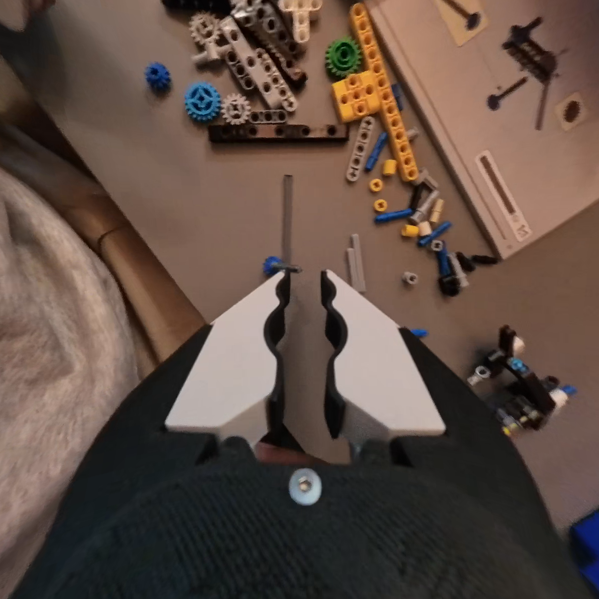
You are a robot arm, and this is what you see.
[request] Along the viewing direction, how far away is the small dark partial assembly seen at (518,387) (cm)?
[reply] The depth is 19.0 centimetres.
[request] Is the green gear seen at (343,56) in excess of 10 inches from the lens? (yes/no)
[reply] no
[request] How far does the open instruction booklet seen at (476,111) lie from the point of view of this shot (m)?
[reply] The open instruction booklet seen at (476,111) sits about 0.169 metres away.
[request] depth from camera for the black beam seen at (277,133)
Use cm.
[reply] Close to 17.0 centimetres.
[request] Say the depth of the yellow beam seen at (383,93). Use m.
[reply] The yellow beam seen at (383,93) sits about 0.165 metres away.
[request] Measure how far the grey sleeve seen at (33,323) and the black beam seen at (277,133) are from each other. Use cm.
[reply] Around 17.8 centimetres.
